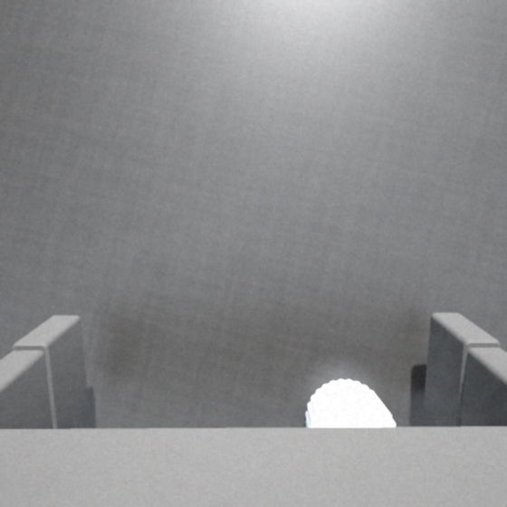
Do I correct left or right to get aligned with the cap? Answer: right
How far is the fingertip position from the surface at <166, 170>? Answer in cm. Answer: 5.8
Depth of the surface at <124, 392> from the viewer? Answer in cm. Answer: 11.7
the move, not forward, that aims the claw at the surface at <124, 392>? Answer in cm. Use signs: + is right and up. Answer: -3.7, -1.4
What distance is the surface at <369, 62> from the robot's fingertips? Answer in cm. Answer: 8.6
